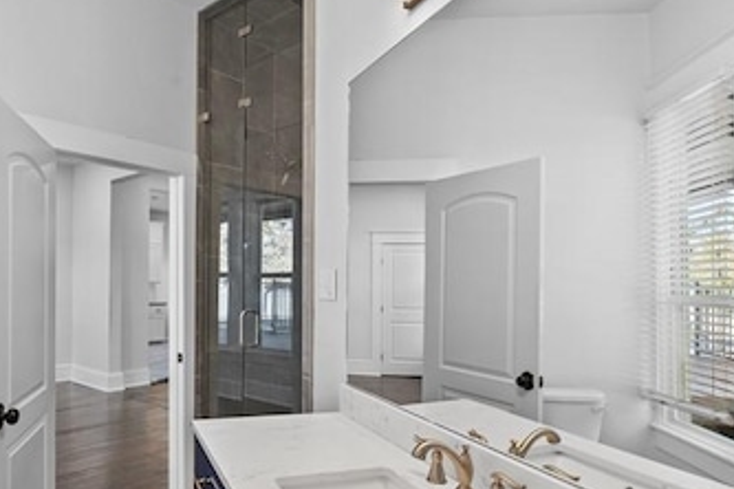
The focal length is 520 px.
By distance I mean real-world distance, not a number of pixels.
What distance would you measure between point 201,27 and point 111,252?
3.32 meters

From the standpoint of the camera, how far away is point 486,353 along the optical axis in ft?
4.00

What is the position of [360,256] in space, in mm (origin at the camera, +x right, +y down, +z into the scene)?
(-39, 51, 1686)

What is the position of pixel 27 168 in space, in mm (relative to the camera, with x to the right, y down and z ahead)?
(-1317, -295, 1876)

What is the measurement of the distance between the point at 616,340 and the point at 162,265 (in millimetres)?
7124

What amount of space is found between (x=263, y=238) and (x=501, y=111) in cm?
163

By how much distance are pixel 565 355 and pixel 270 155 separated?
6.26ft

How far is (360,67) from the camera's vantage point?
73.9 inches

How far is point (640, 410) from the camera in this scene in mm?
872

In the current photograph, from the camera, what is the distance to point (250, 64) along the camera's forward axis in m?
2.84

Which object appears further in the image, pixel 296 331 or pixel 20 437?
pixel 296 331

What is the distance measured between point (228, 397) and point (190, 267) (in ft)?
2.52

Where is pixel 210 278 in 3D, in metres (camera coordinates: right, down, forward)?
(-0.90, 0.20, 2.85)

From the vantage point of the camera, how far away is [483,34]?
4.21 ft

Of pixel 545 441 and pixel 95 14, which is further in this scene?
pixel 95 14

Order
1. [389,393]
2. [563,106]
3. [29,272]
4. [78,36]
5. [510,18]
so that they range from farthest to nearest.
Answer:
[78,36], [29,272], [389,393], [510,18], [563,106]

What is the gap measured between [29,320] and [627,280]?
199 centimetres

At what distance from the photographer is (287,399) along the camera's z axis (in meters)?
2.31

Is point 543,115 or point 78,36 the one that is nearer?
point 543,115

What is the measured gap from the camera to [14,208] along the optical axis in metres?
1.71

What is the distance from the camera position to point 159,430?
13.1ft

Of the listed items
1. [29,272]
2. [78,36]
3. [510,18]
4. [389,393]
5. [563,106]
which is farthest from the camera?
[78,36]

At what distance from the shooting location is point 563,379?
1011 mm
